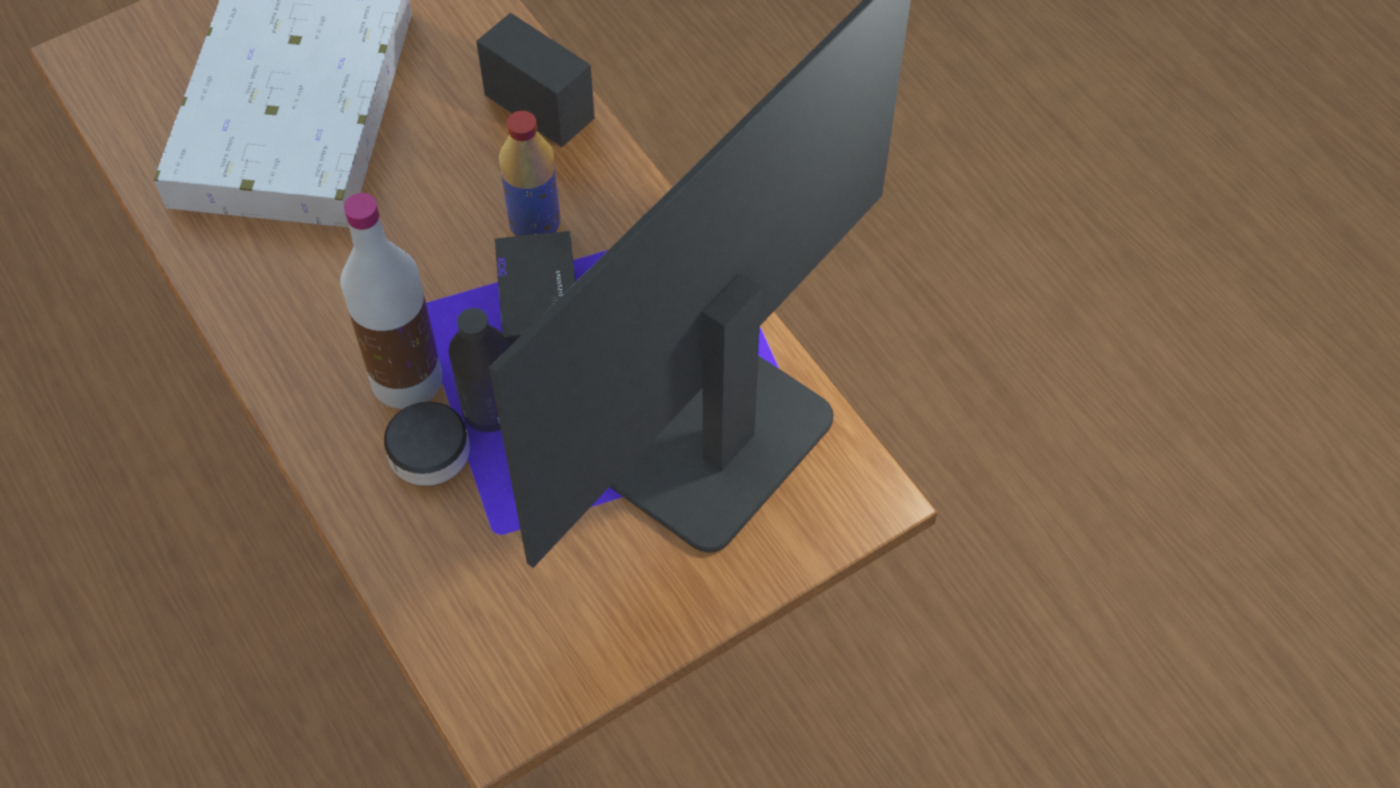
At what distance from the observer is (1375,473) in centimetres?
261.3

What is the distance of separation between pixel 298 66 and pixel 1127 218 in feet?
4.690

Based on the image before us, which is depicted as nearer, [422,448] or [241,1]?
[422,448]

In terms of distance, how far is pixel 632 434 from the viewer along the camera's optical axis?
1.609 metres

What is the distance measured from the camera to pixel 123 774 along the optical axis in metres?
2.372

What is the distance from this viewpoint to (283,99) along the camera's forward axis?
2001 millimetres

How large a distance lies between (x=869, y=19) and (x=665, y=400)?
15.41 inches

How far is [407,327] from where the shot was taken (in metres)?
1.732

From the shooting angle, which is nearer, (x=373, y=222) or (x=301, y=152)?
(x=373, y=222)

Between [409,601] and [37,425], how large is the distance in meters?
1.175

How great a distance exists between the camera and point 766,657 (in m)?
2.460

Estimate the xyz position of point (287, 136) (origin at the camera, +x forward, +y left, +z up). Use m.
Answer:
(1.973, 0.464, 0.290)

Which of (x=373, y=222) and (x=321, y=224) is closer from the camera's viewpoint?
(x=373, y=222)

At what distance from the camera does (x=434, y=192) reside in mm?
2000

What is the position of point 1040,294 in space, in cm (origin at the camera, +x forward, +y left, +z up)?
(278.0, -53.9, 15.8)

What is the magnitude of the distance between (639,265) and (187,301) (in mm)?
725

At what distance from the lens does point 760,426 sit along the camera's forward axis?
5.996ft
